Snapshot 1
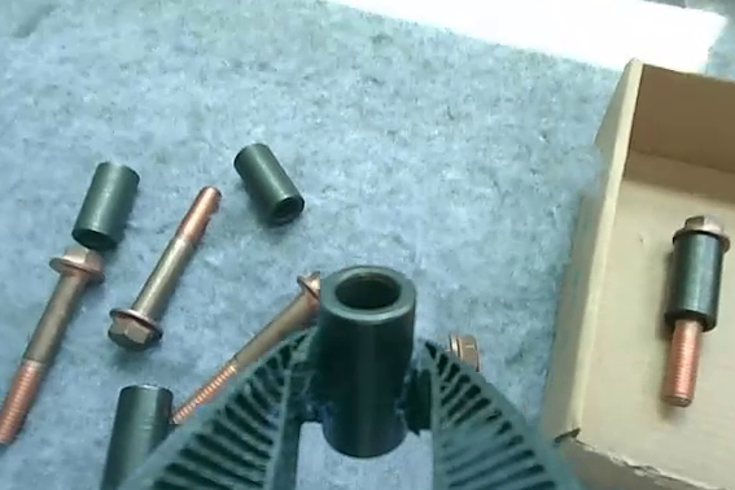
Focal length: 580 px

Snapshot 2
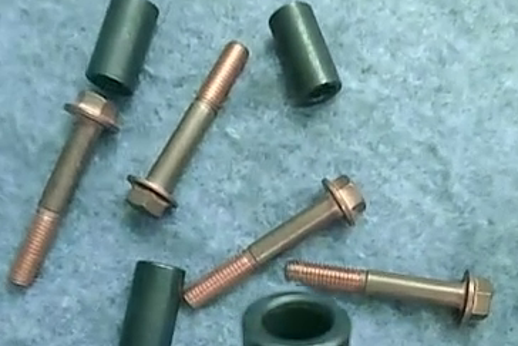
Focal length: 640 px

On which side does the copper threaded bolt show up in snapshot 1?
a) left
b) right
a) left
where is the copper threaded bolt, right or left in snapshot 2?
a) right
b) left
a) right
